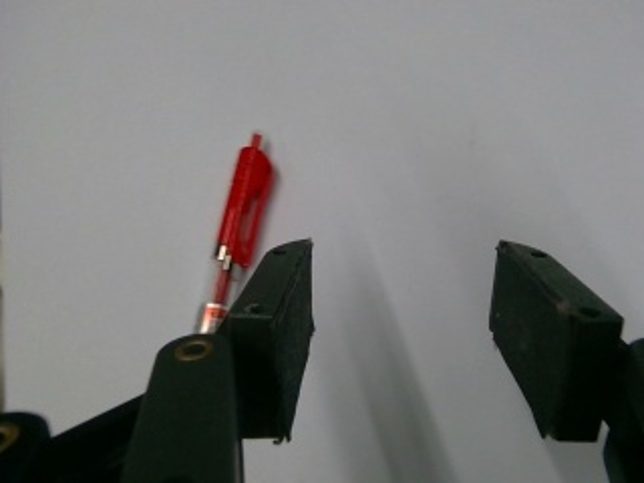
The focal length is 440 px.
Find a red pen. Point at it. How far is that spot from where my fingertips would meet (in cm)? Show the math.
Where the fingertips would meet: at (393, 274), depth ~ 11.2 cm
Red pen: at (254, 174), depth ~ 17.4 cm
Ahead = object depth - fingertip depth = 17.4 - 11.2 = 6.2 cm
Right of the fingertips ~ -5.0 cm
Down from the fingertips ~ -3.6 cm
Distance = sqrt(ahead**2 + right**2 + down**2) = sqrt(6.2**2 + (-5.0)**2 + (-3.6)**2) = 8.7 cm
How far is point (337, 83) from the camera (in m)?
0.201
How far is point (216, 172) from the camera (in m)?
0.187
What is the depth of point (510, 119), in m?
0.187
